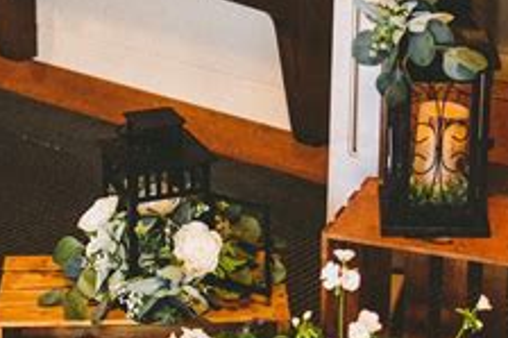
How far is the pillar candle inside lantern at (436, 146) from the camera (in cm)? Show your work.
Opposite edges: (440, 96), (438, 197)
True size: about 15.9 cm
Apparent size = sqrt((440 - 438)^2 + (197 - 96)^2) = 101 px
Focal length: about 1580 px
Depth = focal length * true size / apparent size = 1580 * 15.9 / 101 = 248.7 cm
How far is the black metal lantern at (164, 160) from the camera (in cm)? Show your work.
Opposite edges: (101, 160), (212, 160)
True size: about 17.4 cm
Apparent size = 212 - 101 = 111 px
Depth = focal length * true size / apparent size = 1580 * 17.4 / 111 = 247.7 cm
